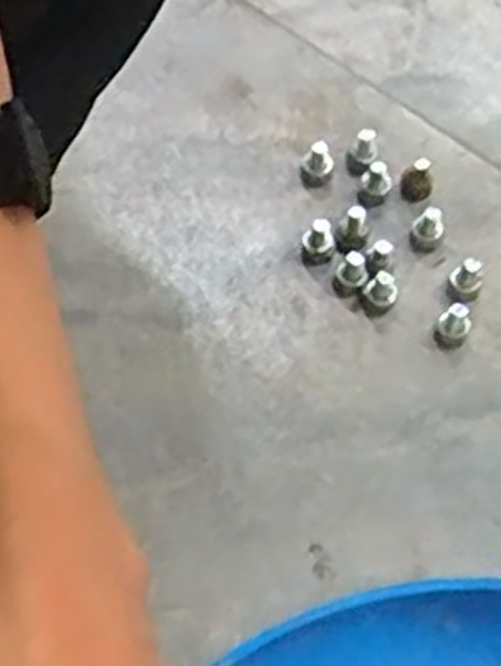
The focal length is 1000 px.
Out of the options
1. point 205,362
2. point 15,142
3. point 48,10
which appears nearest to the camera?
point 15,142

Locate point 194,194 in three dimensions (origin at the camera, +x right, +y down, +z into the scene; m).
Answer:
(-0.026, -0.062, 0.463)

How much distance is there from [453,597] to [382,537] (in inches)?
1.79

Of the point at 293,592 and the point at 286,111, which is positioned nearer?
the point at 293,592

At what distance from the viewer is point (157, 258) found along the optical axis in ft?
1.450

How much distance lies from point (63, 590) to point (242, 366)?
0.678 ft

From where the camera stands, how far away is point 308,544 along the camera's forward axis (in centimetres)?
36.4

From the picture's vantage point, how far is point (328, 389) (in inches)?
15.96

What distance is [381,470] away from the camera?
0.385 meters

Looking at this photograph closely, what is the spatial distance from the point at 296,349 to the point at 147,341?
62 mm

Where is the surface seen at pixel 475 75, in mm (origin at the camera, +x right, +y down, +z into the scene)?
(111, -126, 517)

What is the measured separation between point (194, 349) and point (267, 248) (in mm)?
62

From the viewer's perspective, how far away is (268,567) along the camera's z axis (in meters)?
0.360

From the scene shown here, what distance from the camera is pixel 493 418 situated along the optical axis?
40.0 cm

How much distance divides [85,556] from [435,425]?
0.211m

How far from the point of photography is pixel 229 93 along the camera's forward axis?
501 millimetres

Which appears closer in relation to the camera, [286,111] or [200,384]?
[200,384]

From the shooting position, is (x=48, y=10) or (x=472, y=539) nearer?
(x=48, y=10)

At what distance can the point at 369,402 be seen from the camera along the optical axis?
1.318 ft

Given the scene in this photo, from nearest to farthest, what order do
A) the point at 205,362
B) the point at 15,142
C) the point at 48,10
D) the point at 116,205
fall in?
the point at 15,142 → the point at 48,10 → the point at 205,362 → the point at 116,205

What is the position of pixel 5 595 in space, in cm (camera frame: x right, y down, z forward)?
(-5.3, 5.6, 20.8)

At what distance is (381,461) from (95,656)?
19.5 cm

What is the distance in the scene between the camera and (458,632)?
1.080 ft
